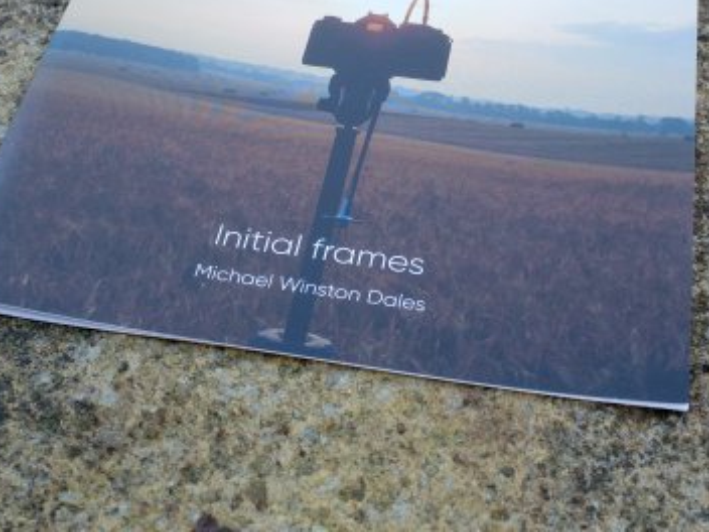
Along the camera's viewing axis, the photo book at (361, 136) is 51 cm out.
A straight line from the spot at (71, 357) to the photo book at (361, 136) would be 11 cm long.
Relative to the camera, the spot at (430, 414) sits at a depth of 45 cm.
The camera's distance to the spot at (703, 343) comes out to 46 cm.
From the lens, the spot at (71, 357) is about 46 cm away.
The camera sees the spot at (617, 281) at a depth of 48 cm.
